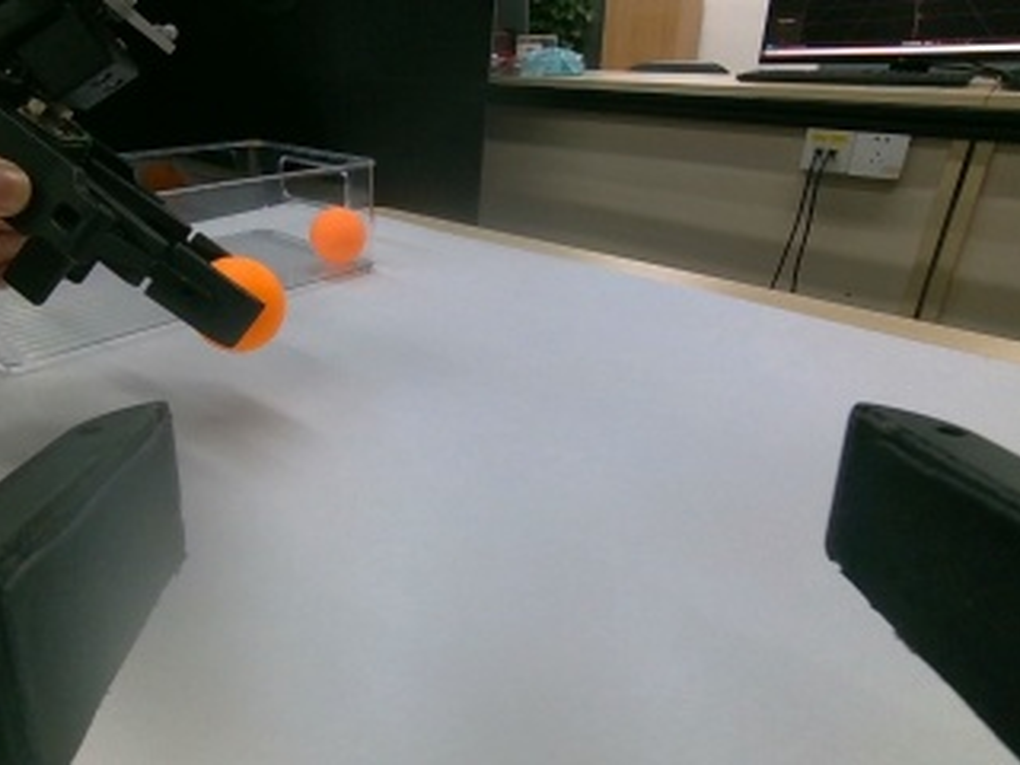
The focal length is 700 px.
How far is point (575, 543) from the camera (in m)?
0.235
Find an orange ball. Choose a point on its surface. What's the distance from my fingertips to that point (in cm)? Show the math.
Where the fingertips would meet: pixel (493, 422), depth ≈ 11.2 cm
Orange ball: pixel (339, 231), depth ≈ 47.5 cm
Forward = object depth - fingertip depth = 47.5 - 11.2 = 36.3 cm
Right of the fingertips ≈ -7.7 cm
Down from the fingertips ≈ -11.0 cm
Straight-line distance = √(forward² + right² + down²) = √(36.3² + (-7.7)² + (-11.0)²) = 38.7 cm
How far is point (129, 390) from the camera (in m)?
0.340
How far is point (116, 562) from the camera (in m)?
0.072
